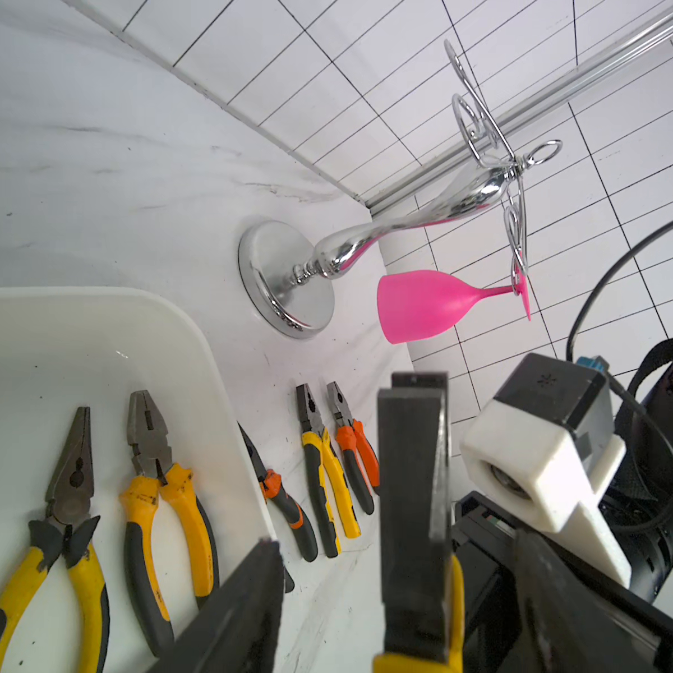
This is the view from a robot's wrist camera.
Lateral offset, tool tip to the yellow-handled pliers at (62,534)? Report lengths in cm. No need to be exact.
It comes to 19 centimeters left.
How far away does the yellow-handled pliers at (62,534) sit from the point where this was shot? Report lengths in cm. No need to be exact.
Roughly 22 centimeters from the viewpoint.
